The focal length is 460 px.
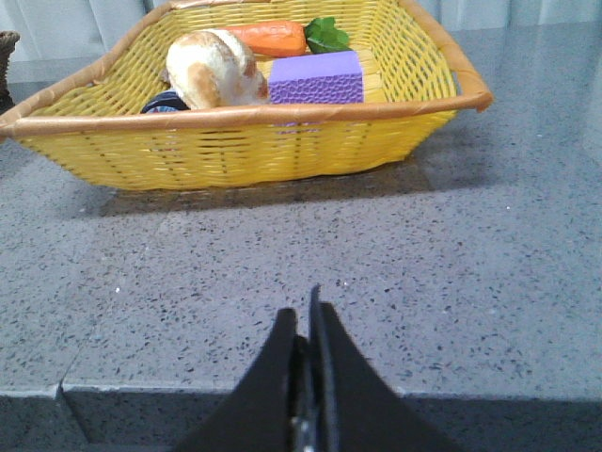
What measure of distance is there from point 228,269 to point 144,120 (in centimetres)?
9.5

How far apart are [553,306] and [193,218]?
20.3 centimetres

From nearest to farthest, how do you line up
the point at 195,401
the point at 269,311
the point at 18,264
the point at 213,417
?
the point at 213,417 → the point at 195,401 → the point at 269,311 → the point at 18,264

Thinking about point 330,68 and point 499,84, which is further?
point 499,84

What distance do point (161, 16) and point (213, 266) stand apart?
408mm

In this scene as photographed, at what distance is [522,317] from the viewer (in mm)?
202

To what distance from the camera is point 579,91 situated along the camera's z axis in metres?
0.43

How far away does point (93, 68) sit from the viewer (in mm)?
406

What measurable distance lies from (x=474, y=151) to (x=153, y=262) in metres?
0.24

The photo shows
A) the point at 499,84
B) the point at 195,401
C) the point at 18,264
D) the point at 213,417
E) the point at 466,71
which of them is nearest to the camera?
the point at 213,417

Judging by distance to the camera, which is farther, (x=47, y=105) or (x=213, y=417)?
(x=47, y=105)

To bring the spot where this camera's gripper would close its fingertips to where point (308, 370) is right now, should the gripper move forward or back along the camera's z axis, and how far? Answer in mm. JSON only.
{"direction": "back", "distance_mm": 18}

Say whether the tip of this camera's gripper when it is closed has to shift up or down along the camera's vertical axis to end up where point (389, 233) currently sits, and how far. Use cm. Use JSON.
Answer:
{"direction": "up", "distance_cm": 2.2}

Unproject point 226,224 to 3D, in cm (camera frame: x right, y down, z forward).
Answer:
(-4.4, 0.6, 28.4)

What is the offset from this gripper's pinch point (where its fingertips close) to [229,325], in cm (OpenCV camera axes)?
(-3.4, 1.8, 9.5)

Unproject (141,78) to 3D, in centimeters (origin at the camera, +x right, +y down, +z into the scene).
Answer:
(-15.3, -13.4, 45.7)

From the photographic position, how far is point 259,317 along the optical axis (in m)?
0.21

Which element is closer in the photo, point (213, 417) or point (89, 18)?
point (213, 417)

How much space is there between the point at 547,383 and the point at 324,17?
51.1 cm

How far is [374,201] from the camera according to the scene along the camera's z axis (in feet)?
0.96

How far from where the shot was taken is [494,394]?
0.17 m

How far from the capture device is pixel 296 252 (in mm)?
253

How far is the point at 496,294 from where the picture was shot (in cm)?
21.4

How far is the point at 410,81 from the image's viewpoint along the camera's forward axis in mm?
378

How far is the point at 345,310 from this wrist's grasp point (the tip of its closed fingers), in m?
0.10

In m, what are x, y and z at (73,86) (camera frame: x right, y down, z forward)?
(-0.174, -0.100, 0.362)

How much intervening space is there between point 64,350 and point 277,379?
0.17m
